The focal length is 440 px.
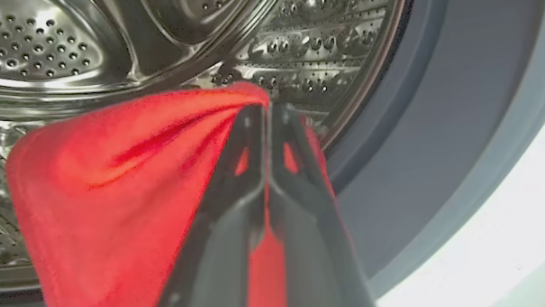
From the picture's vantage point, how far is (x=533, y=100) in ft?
0.575

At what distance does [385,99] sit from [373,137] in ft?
0.076

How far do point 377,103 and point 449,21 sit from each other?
0.074m

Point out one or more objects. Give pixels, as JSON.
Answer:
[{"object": "grey rubber ring", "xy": [484, 4]}]

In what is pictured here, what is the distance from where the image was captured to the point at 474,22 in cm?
17.8

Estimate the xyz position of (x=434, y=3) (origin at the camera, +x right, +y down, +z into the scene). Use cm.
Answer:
(7.4, -6.9, 19.7)

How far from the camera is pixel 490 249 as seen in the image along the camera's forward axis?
0.285 metres

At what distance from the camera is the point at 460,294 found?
11.93 inches

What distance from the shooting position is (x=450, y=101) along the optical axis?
8.20 inches

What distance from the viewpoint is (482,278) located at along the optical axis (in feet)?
0.966

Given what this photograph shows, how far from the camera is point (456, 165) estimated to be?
0.212 m

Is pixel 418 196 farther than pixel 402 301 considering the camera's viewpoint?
No

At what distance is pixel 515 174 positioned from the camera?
0.232 metres

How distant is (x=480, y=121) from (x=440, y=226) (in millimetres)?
64

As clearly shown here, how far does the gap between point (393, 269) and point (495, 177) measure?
7.1cm

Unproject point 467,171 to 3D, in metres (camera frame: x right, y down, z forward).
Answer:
(0.089, 0.008, 0.207)
